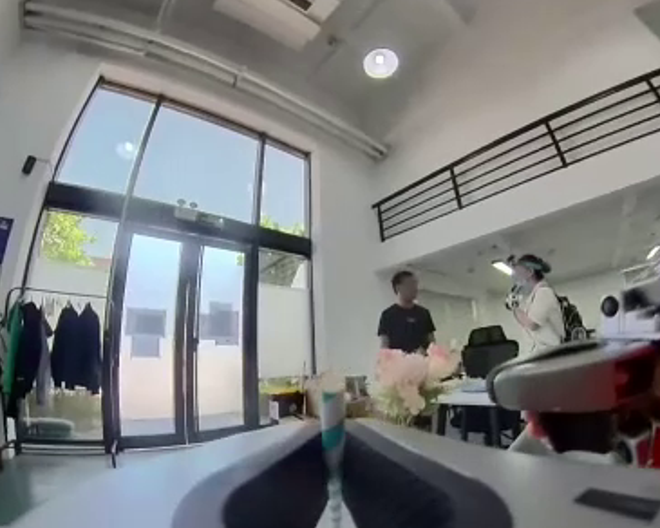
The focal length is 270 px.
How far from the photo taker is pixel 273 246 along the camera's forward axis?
10.989 ft

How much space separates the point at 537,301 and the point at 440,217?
2235 millimetres

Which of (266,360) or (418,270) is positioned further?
(418,270)

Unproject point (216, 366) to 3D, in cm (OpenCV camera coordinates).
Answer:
(-119.1, 105.9, 259.2)

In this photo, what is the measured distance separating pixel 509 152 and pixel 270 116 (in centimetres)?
313.0

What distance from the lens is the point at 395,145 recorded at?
437.6 cm

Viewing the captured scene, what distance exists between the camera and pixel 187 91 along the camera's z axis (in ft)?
9.501

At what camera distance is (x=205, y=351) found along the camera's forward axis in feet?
8.433

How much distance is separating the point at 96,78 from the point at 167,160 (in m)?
1.371

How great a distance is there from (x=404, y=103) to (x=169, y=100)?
354.1 cm

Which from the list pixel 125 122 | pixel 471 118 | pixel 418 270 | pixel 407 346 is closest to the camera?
pixel 407 346

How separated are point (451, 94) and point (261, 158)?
2921 mm

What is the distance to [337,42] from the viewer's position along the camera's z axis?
11.082 feet

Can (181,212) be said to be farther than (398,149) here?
No

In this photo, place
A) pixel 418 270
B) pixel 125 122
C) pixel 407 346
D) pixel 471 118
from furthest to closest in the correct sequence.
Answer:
pixel 418 270 → pixel 471 118 → pixel 125 122 → pixel 407 346

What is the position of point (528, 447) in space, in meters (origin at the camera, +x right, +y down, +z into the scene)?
(0.565, 0.497, 0.571)

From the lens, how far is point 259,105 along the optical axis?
349.1 centimetres

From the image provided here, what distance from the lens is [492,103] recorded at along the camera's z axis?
3130mm

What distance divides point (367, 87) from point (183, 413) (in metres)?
5.236

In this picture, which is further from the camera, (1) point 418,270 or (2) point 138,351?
(1) point 418,270

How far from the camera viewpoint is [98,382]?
176.4cm

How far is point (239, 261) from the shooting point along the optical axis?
3083 millimetres

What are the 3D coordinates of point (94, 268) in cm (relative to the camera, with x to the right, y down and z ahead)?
(-223.0, -0.3, 210.8)
